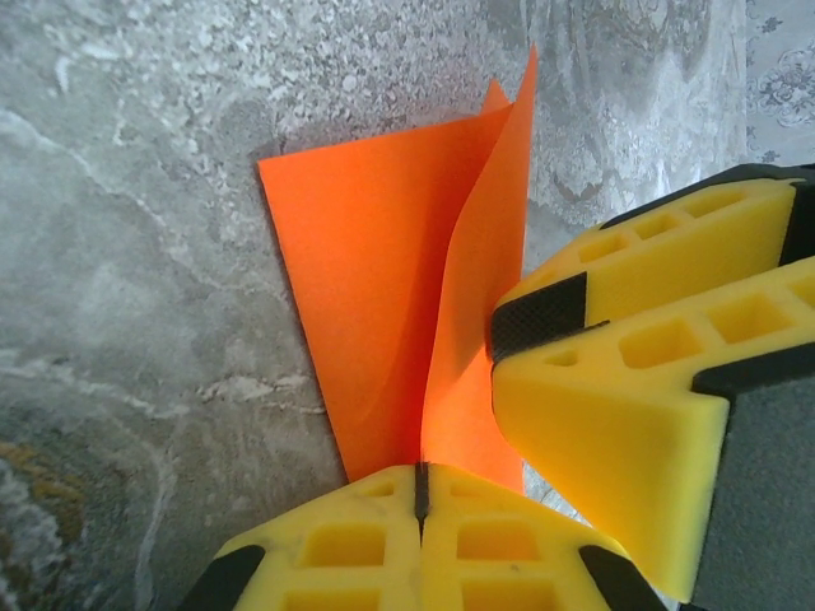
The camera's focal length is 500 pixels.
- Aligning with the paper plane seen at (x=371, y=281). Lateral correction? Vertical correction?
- Left 0.9 centimetres, then up 3.7 centimetres
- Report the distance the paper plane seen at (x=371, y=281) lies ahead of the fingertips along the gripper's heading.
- 1.3 centimetres
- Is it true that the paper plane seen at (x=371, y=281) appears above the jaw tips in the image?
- Yes
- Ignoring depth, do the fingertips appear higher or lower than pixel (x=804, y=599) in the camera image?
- Higher
